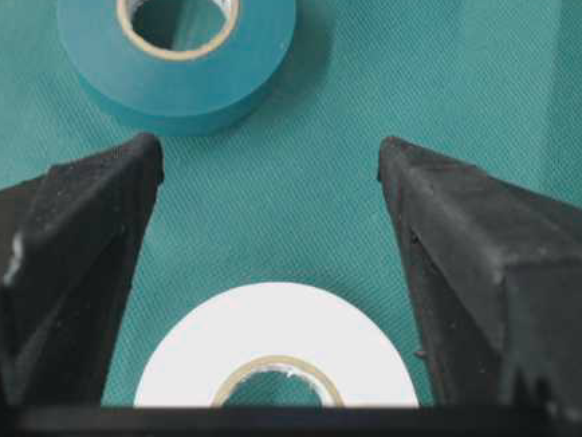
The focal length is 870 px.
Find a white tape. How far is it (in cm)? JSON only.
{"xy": [298, 330], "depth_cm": 23.2}
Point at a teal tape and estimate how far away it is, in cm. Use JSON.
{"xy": [164, 91], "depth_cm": 25.2}
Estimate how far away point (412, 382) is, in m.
0.247
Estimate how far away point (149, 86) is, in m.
0.253
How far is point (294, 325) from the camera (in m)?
0.233
